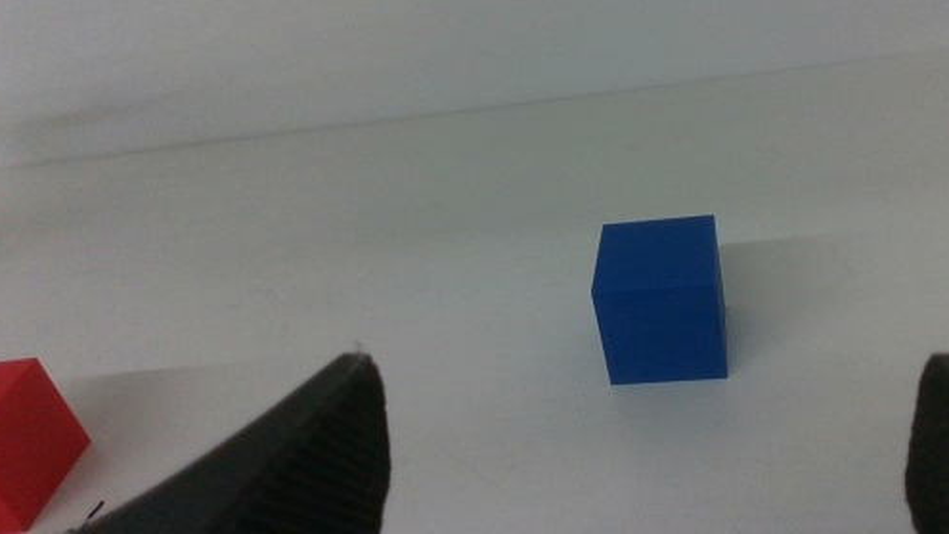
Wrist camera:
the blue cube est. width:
0.050 metres.
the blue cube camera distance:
0.336 metres.
